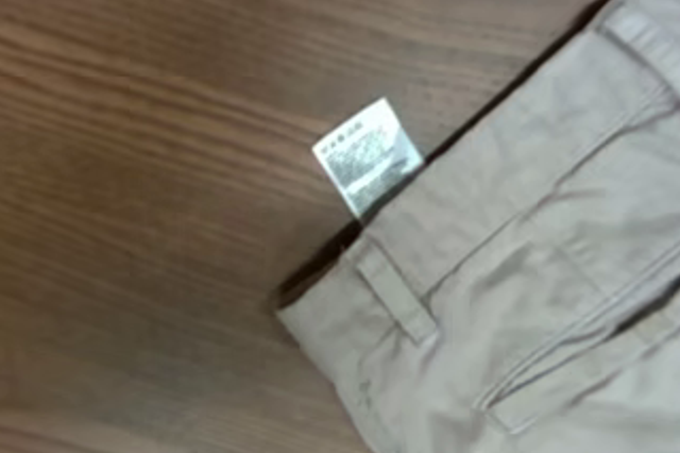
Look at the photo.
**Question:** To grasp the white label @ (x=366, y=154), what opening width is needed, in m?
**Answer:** About 0.04m

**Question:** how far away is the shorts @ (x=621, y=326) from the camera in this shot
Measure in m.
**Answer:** About 0.31m

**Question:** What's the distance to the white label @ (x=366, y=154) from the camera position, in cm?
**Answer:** About 29cm

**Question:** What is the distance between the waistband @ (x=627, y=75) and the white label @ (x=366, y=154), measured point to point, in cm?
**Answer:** About 11cm

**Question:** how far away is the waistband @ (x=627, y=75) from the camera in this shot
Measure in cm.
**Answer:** About 28cm

